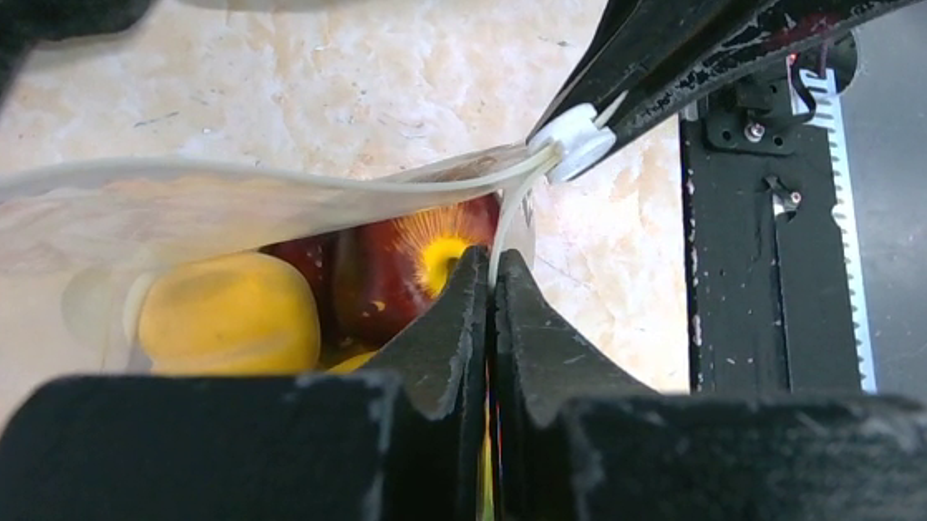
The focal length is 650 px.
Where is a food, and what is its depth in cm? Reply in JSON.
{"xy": [237, 314], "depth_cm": 22.2}
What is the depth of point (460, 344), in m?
0.09
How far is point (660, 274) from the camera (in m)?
0.42
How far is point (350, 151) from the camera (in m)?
0.39
